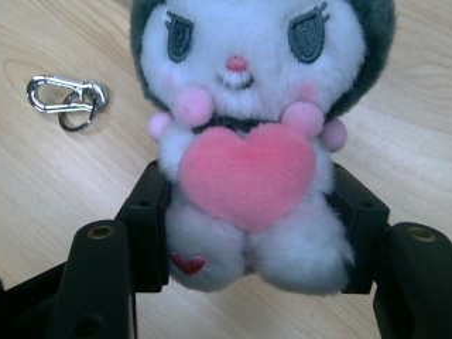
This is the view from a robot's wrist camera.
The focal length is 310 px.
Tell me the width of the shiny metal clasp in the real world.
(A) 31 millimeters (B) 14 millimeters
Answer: A
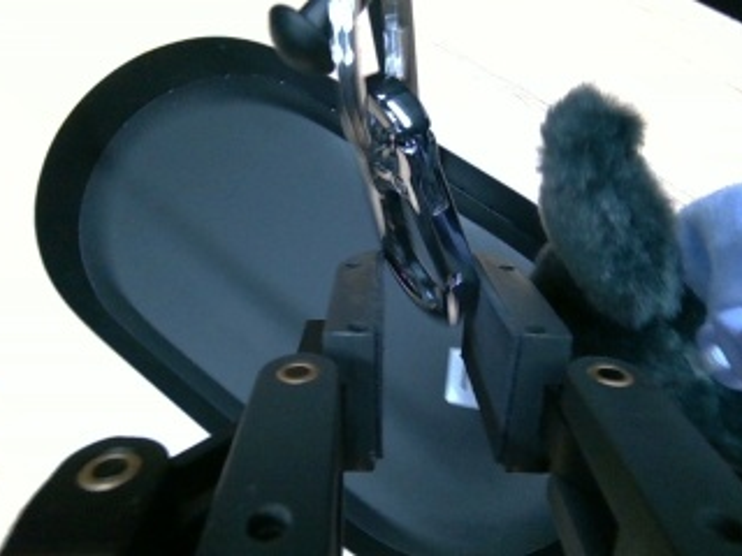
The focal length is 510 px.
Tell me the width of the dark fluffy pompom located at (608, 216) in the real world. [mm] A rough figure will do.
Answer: 19 millimeters
